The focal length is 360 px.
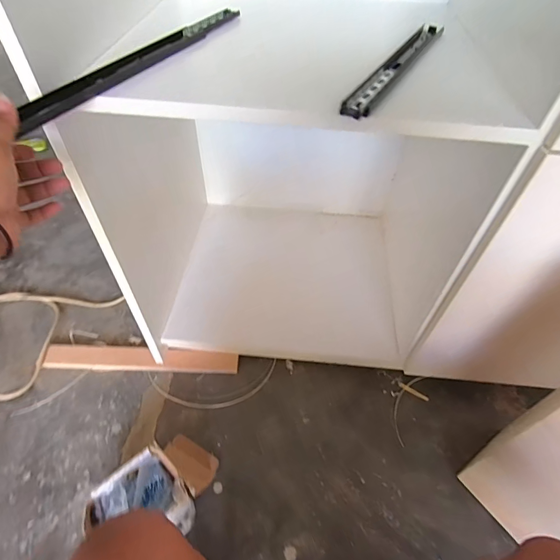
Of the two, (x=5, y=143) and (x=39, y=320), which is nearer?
(x=5, y=143)

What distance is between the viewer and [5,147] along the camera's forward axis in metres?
0.316

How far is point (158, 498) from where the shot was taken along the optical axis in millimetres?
673

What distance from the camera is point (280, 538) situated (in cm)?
67.4

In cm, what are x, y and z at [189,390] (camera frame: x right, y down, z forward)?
(-20.9, 25.5, 84.3)

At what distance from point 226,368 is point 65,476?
0.379 m

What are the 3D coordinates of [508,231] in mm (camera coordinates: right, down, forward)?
(419, -90, 668)

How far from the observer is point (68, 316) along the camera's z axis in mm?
960

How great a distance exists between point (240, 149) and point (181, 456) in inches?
30.61

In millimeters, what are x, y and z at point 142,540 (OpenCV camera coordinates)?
(-119, 225, 315)

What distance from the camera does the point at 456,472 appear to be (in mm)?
767

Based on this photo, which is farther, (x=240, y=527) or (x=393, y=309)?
(x=393, y=309)

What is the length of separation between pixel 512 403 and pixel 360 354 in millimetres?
373

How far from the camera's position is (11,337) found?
35.92 inches

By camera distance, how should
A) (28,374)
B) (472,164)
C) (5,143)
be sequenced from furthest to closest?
(28,374) → (472,164) → (5,143)

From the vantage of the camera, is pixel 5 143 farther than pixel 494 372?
No

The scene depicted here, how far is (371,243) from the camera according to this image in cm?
105.8

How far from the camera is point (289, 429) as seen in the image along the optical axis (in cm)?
79.7

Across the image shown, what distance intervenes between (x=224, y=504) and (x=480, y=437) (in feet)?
1.894

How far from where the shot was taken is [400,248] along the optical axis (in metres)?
1.033

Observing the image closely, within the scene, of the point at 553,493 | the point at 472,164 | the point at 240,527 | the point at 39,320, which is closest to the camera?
the point at 553,493

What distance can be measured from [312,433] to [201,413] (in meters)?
0.250

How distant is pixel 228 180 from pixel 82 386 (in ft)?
2.171
